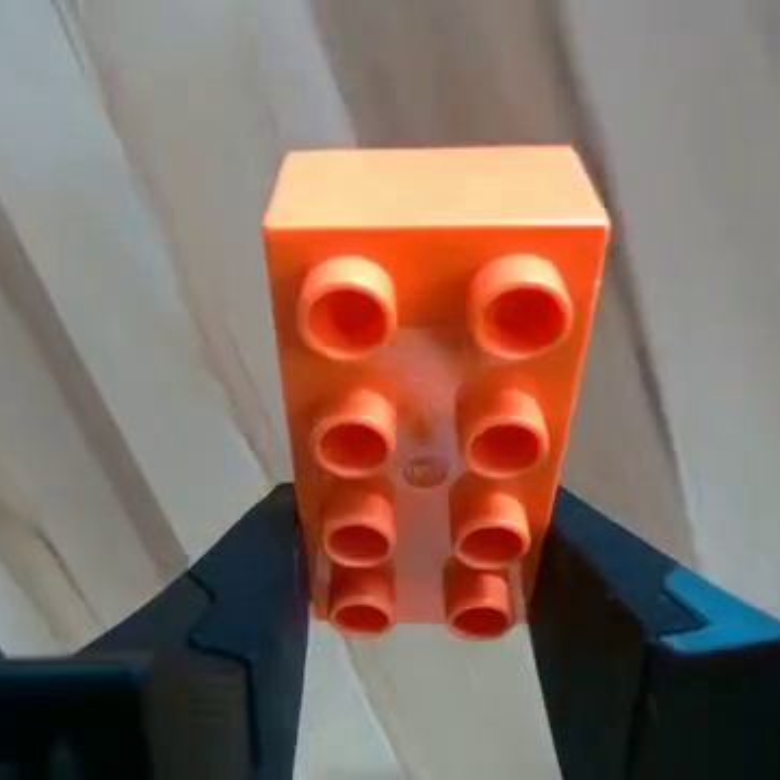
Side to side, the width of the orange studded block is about 3.1 cm.
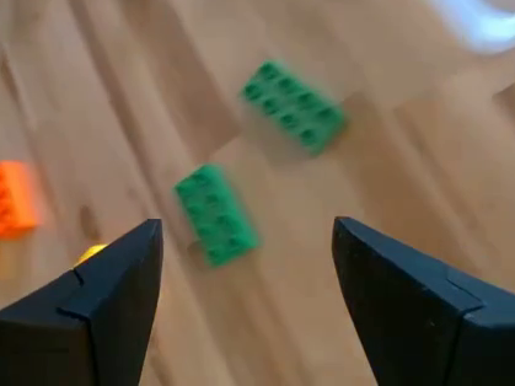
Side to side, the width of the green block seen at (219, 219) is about 3.5 cm.
